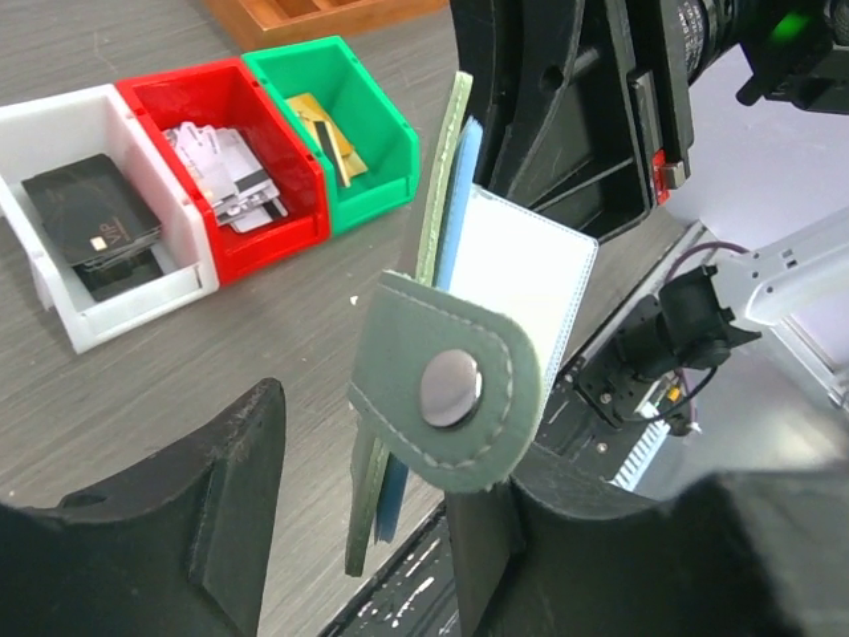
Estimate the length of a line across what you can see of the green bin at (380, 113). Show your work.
Physical size ≈ 18.6 cm
Opposite edges: (302, 42), (389, 211)
Size in pixels = sqrt((389 - 302)^2 + (211 - 42)^2) = 190 px
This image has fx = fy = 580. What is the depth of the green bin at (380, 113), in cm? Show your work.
Distance = focal length * physical size / size in pixels = 580 * 18.6 / 190 = 56.8 cm
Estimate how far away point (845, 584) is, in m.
0.03
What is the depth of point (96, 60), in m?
0.56
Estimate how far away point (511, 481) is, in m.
0.08
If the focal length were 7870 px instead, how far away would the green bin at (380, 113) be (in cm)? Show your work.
Distance = focal length * physical size / size in pixels = 7870 * 18.6 / 190 = 770.4 cm
